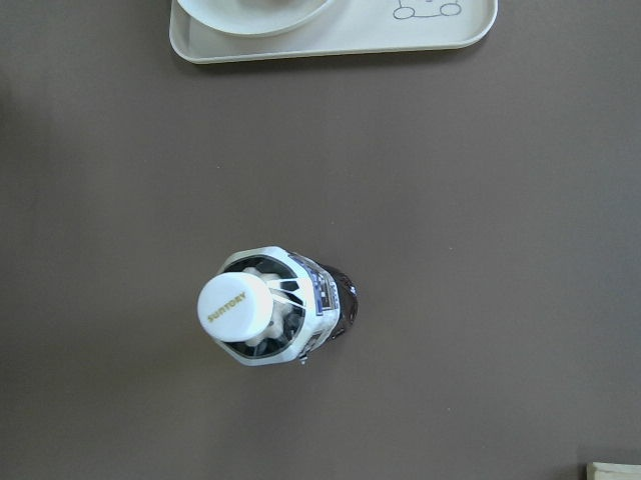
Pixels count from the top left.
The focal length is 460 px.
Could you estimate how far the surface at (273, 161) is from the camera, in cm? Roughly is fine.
43cm

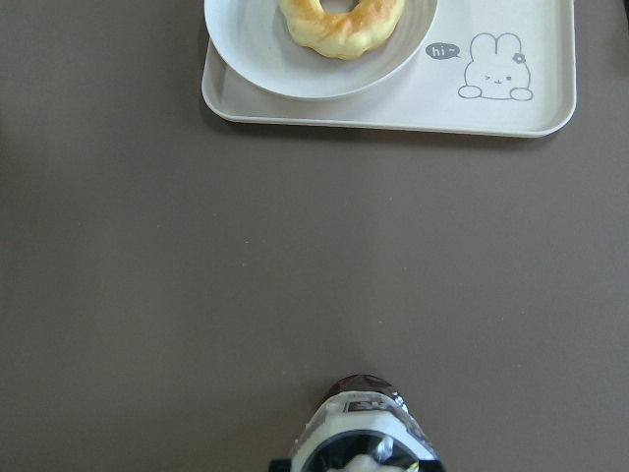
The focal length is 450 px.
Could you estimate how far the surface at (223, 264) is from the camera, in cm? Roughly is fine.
37cm

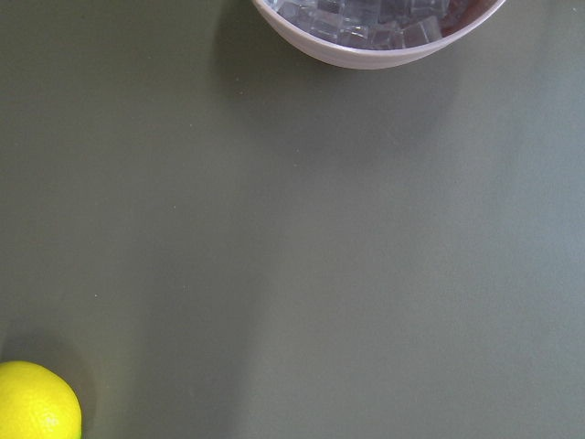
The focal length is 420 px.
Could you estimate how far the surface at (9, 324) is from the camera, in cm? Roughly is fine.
34cm

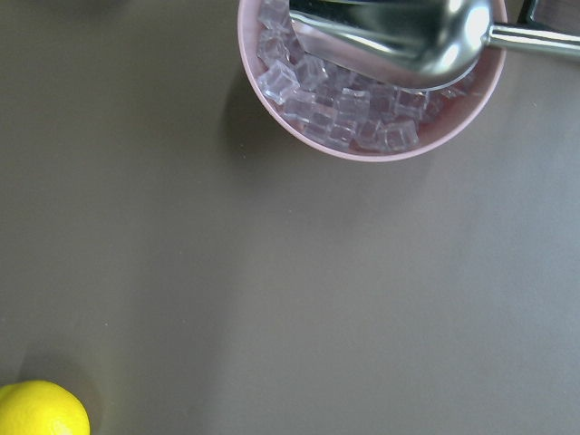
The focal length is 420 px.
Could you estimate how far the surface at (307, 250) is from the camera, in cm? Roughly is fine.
40cm

